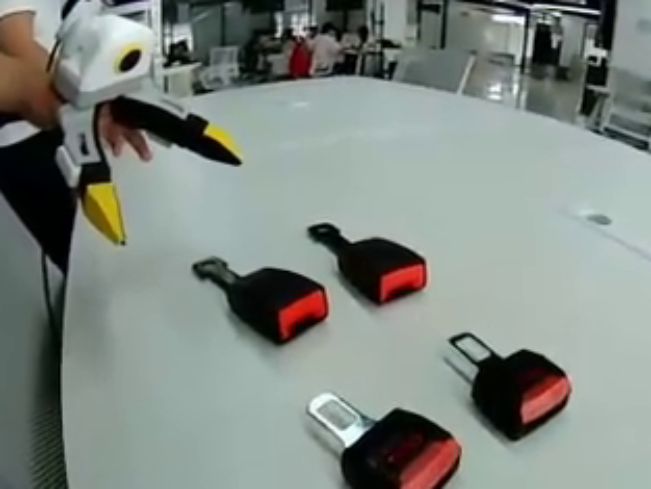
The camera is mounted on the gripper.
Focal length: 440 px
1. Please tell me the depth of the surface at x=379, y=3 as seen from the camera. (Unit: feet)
20 ft
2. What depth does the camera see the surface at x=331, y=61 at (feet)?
18 ft
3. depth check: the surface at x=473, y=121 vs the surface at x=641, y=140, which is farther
the surface at x=641, y=140
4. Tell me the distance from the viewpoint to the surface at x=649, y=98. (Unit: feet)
10 ft
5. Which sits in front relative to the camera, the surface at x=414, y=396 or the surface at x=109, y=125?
the surface at x=414, y=396
